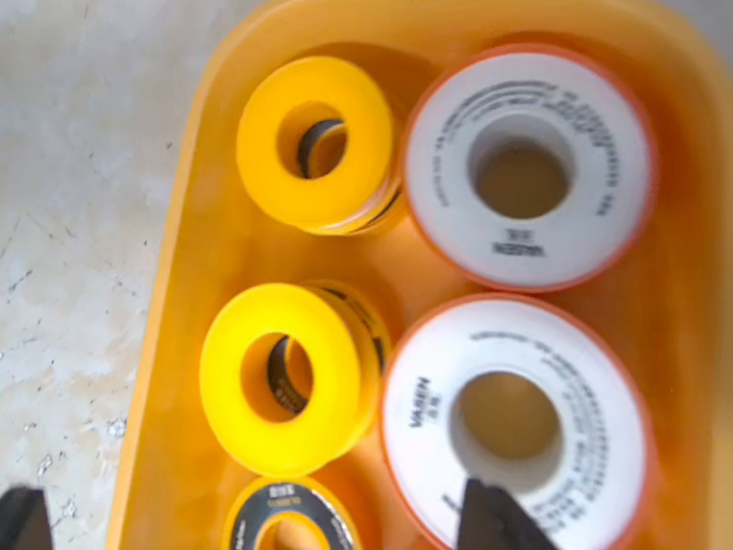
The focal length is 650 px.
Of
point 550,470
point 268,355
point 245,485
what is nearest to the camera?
point 550,470

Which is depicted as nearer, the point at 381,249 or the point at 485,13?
the point at 485,13

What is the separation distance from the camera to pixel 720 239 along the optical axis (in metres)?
0.191

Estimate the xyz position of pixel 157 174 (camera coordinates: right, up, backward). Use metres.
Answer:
(-0.096, 0.043, -0.284)

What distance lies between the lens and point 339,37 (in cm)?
21.5

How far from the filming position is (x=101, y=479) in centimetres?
27.8

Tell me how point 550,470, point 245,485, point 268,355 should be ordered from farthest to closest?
1. point 245,485
2. point 268,355
3. point 550,470

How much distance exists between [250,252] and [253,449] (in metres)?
0.067

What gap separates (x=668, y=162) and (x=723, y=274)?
0.037 meters

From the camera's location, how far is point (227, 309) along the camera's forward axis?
219 mm

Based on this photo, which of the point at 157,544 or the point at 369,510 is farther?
the point at 369,510

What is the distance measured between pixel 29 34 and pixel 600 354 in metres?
0.297

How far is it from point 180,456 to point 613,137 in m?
0.165

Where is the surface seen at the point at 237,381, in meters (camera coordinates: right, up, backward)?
(-0.043, -0.032, -0.218)

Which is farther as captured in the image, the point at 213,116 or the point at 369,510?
the point at 369,510

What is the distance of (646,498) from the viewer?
0.192 meters

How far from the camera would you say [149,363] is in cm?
20.7

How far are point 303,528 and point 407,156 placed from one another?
0.429ft

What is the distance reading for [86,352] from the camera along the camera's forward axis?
28.4 cm

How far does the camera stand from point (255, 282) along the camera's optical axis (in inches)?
9.89

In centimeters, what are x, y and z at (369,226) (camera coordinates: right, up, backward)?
(0.0, 1.7, -23.9)

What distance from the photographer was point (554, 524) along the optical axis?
0.644ft

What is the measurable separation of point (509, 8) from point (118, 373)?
0.680 ft
